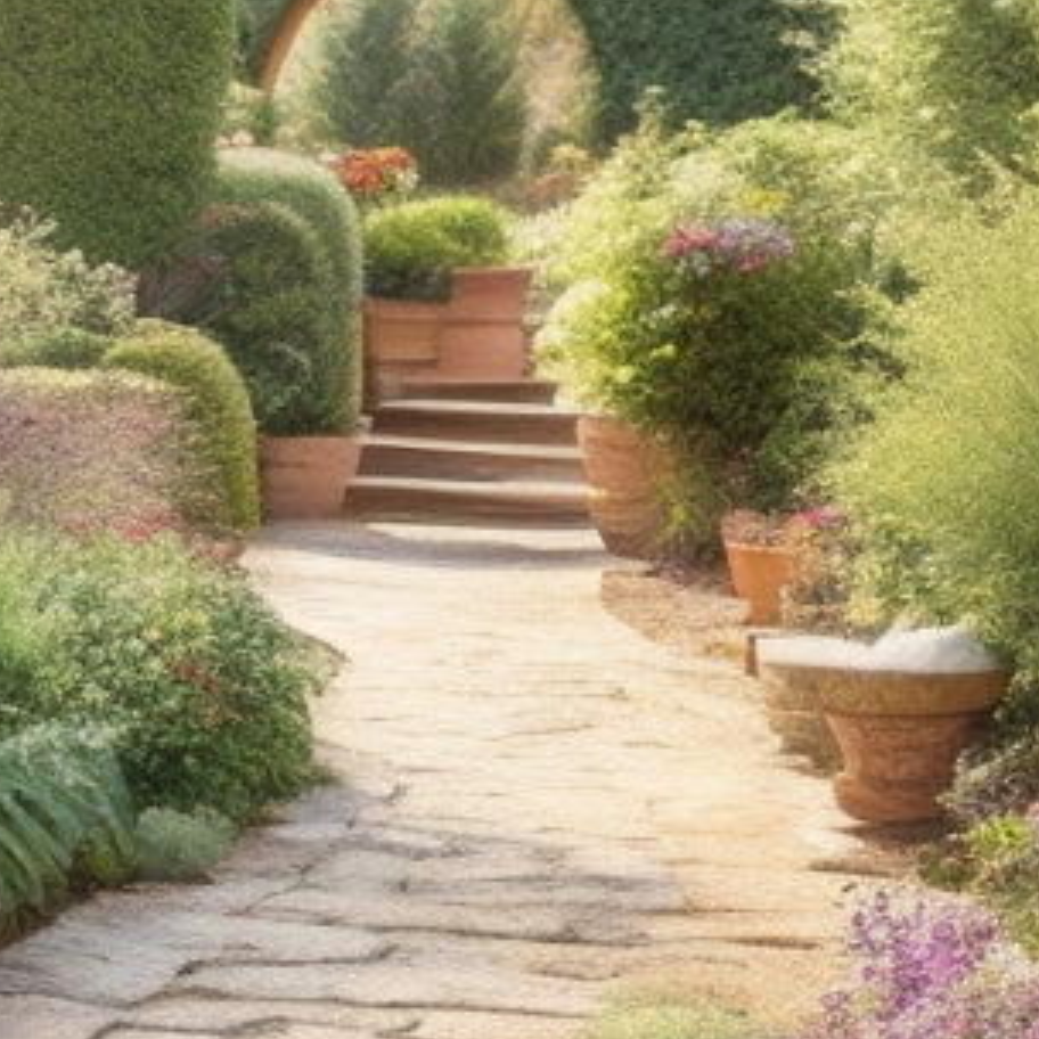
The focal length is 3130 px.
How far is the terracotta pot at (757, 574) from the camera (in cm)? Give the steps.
Opposite edges: (760, 539), (760, 626)
Physical size ≈ 30.3 cm
Apparent size = 626 - 539 = 87 px
Distance from the camera = focal length × physical size / apparent size = 3130 × 30.3 / 87 = 1090.1 cm
